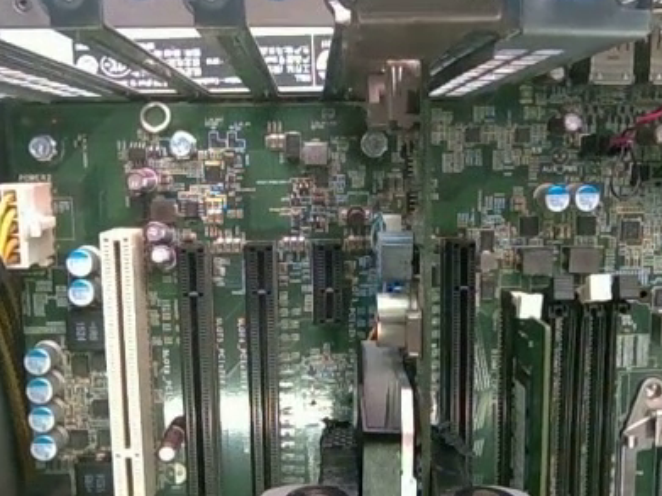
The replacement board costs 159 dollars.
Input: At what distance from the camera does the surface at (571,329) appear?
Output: Roughly 21.2 cm from the viewpoint.
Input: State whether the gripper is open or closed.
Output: The gripper is open, with its fingers apart.
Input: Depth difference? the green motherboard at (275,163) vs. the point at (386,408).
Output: About 7.8 cm further away.
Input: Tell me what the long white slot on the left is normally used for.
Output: Plugging in an expansion card.
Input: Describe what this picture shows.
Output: The picture shows the inside of a computer, with a green circuit board carrying slots, capacitors and connectors, and dark gripper fingers at the bottom edge.
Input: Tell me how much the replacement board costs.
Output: 159 dollars.
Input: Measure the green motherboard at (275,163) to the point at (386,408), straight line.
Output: I get 10.1 cm.
